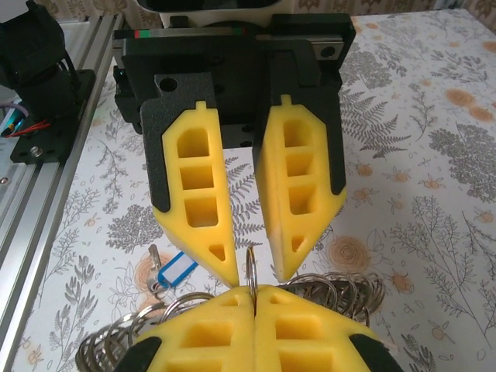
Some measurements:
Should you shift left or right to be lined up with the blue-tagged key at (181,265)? With the gripper as reference, the blue-tagged key at (181,265) sits to the left.
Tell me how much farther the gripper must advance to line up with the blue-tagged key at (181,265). Looking down the gripper's axis, the fingertips are behind the blue-tagged key at (181,265) by 170 millimetres.
